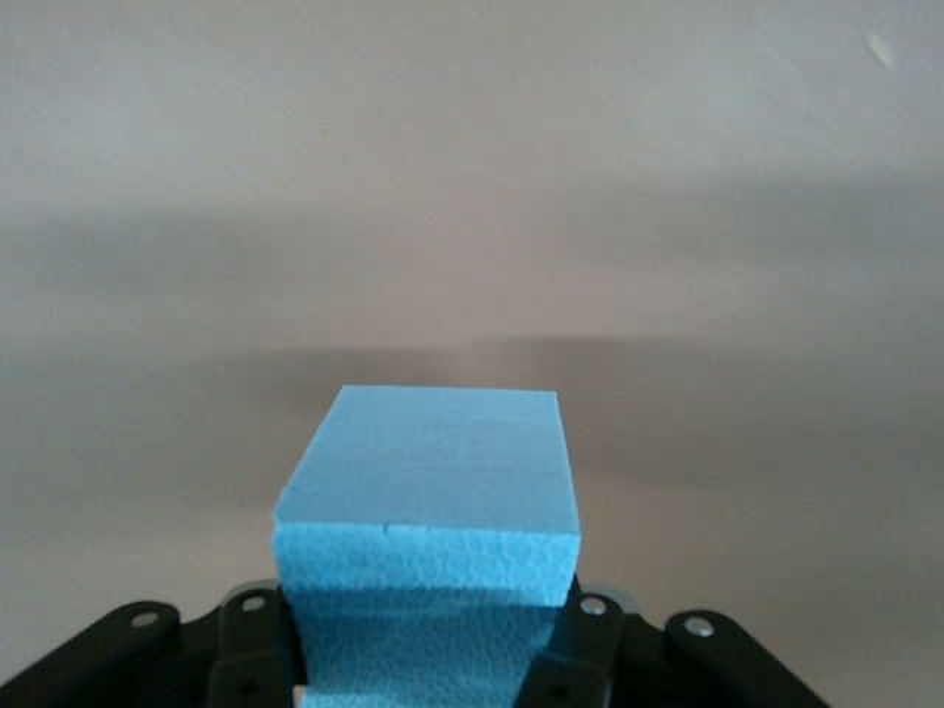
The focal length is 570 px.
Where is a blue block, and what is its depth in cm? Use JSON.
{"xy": [428, 534], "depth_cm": 11.2}
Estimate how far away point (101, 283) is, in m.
0.22
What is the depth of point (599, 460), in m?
0.24
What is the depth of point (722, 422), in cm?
23.0
